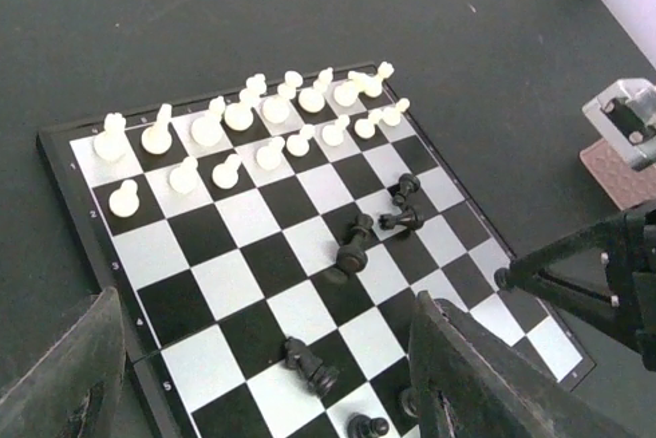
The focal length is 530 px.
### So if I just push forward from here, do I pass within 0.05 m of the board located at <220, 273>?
No

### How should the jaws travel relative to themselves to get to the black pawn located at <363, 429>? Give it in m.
0.047 m right; 0.168 m down; 0.101 m forward

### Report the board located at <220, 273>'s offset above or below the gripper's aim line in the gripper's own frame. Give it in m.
0.118 m down

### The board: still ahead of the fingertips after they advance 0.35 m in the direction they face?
No

